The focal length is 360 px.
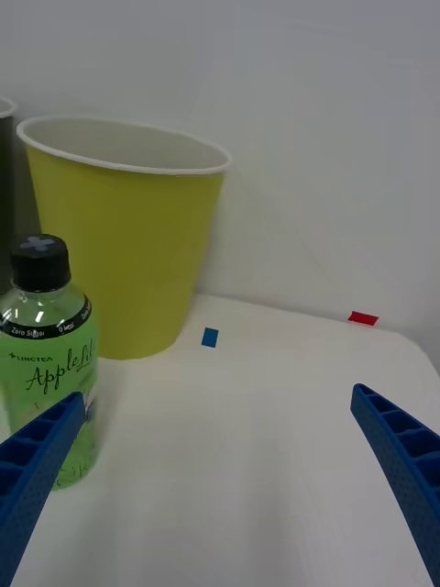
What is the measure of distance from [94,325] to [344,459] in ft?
0.948

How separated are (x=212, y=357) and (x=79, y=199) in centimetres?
24.8

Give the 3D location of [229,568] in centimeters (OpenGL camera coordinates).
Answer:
(0.8, -20.7, -26.9)

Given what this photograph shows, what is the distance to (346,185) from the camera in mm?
474

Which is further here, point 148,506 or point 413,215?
point 413,215

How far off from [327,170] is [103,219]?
30.2 centimetres

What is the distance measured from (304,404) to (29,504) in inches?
14.39

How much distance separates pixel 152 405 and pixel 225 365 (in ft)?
0.356

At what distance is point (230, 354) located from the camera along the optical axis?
46.9cm

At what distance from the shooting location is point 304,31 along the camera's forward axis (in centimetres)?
38.7

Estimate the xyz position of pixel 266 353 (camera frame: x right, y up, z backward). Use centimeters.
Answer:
(6.4, -8.0, -48.4)

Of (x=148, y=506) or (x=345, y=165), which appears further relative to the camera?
(x=345, y=165)

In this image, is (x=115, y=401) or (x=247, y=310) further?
(x=247, y=310)

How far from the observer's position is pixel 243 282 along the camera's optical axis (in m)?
0.567

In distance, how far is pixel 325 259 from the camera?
53.5 cm

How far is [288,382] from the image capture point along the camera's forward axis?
447mm

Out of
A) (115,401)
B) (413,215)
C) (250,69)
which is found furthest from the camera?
(413,215)

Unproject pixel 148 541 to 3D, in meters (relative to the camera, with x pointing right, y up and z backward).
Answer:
(-0.053, -0.190, -0.273)

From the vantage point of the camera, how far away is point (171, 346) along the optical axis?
46.1 cm

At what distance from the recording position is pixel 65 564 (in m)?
0.252

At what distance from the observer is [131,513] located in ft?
0.942

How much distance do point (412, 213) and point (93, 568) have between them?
1.723 ft

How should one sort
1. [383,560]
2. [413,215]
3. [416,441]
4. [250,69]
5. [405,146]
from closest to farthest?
[416,441], [383,560], [250,69], [405,146], [413,215]
